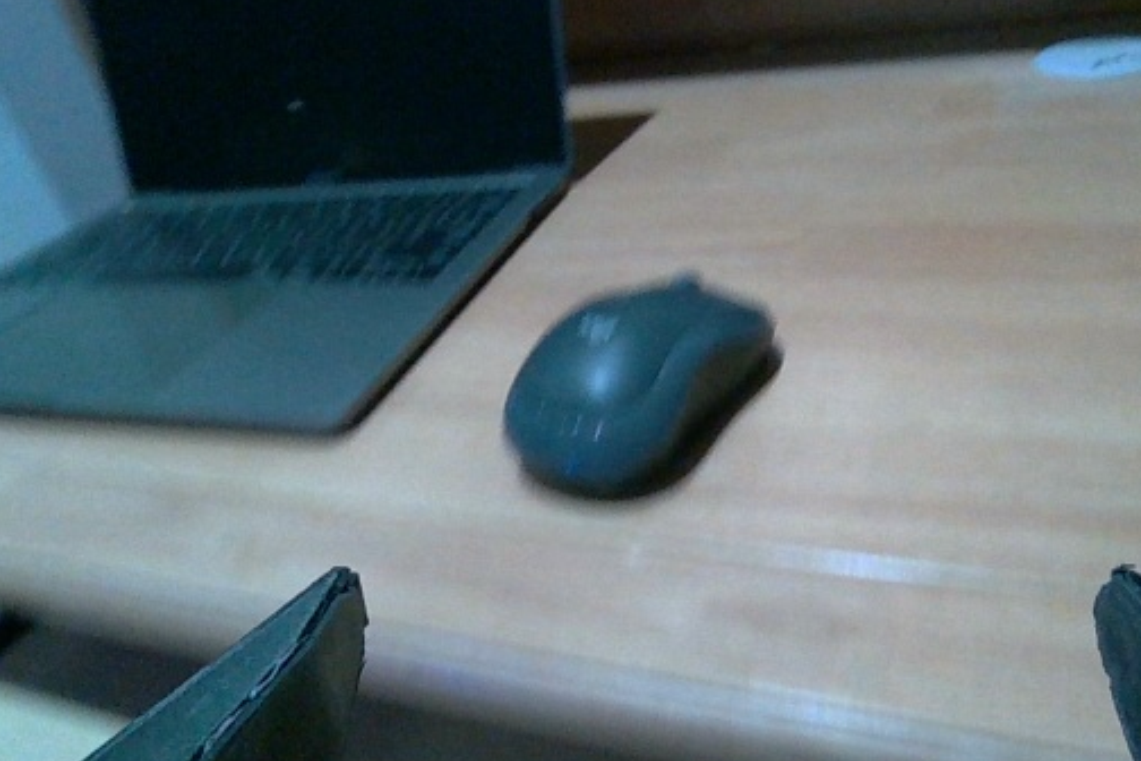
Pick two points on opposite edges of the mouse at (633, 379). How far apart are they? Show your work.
Real size ≈ 5.2 cm
Endpoints: (569, 314), (692, 438)
Size in pixels = √((692 - 569)² + (438 - 314)²) = 175 px
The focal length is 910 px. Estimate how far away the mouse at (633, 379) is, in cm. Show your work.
Depth = focal length × real size / size in pixels = 910 × 5.2 / 175 = 27.0 cm
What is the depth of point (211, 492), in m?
0.29
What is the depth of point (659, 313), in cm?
27.0
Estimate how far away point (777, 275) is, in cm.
35.4
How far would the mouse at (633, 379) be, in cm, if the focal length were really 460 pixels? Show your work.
Depth = focal length × real size / size in pixels = 460 × 5.2 / 175 = 13.7 cm
